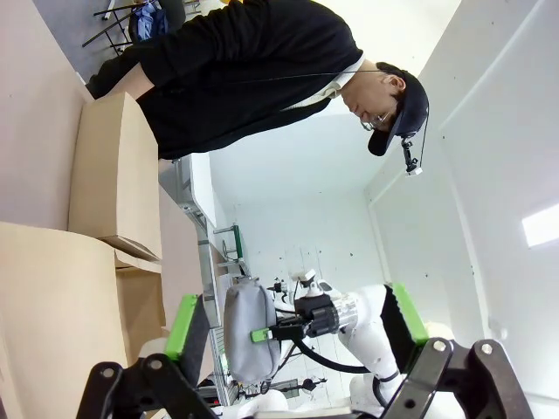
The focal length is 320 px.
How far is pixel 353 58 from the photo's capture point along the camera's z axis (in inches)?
25.75

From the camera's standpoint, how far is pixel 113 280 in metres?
0.34

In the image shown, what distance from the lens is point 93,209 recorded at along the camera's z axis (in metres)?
0.38

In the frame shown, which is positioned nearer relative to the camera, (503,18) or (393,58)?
(503,18)

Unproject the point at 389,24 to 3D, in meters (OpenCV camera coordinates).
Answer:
(0.968, -1.658, 2.312)

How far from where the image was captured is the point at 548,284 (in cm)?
149.6

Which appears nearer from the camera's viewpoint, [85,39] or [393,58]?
[85,39]

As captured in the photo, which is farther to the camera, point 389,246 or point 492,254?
point 389,246

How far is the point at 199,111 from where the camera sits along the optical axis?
68.0 centimetres

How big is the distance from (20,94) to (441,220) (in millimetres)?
3130

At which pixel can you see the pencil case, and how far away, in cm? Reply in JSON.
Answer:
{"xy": [250, 336], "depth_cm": 57.4}

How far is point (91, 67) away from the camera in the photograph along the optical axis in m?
1.70

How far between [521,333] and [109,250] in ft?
8.25

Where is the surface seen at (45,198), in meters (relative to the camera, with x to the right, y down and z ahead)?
(-0.300, -0.020, 0.329)

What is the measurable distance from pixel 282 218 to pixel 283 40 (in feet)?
11.44

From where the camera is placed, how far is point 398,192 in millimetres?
3568

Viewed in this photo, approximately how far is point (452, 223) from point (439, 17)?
6.245ft

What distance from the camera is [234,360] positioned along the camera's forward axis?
550 millimetres
